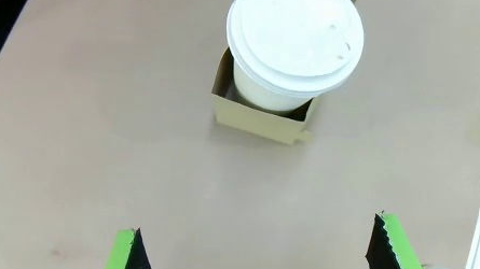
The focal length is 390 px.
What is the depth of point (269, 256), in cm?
37.8
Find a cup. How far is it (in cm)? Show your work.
Position in the image: (293, 28)
Opposite edges: (231, 50), (362, 27)
Span in pixels = sqrt((362 - 231)^2 + (50 - 27)^2) = 133 px
True span ≈ 8.5 cm
Distance from the camera = focal length * true span / span in pixels = 390 * 8.5 / 133 = 24.9 cm
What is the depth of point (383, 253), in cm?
12.0
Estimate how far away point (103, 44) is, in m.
0.432
